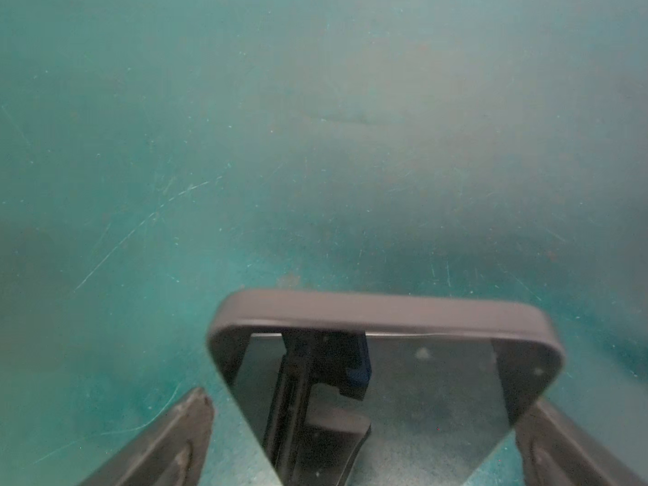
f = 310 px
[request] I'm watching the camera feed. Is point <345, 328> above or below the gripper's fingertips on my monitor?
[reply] Point <345, 328> appears above the gripper's fingertips in the photo.
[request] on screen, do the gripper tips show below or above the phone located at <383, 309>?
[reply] The gripper tips appear below the phone located at <383, 309> in the image.
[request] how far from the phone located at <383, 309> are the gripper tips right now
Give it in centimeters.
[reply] The phone located at <383, 309> is 5.3 cm away.
